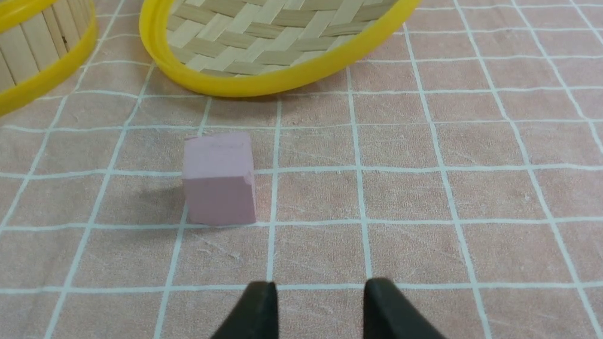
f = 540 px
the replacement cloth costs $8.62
how far apart pixel (38, 145) and the pink-purple cube at pixel (218, 180)
A rough figure will do.
6 inches
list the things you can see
purple block, two yellow-rimmed woven items, grid-patterned cloth, dark gripper fingers
Please report the distance between the lens and pixel (302, 73). A rough figure will do.
13 inches
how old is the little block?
i can't tell its age from a photo.
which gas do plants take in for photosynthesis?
carbon dioxide
So how much further back is pixel (292, 141) than pixel (21, 284), then? A rough figure will do.
3 inches
Looking at this photo, what's the depth of the pink-purple cube at pixel (218, 180)? A rough figure will do.
10 inches
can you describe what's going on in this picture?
a gripper with two dark fingers is over a brownish-pink cloth with a pale grid pattern. a small light purple block sits on the cloth to the left. along the top are parts of two woven-looking items with yellow rims.
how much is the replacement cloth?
$8.62
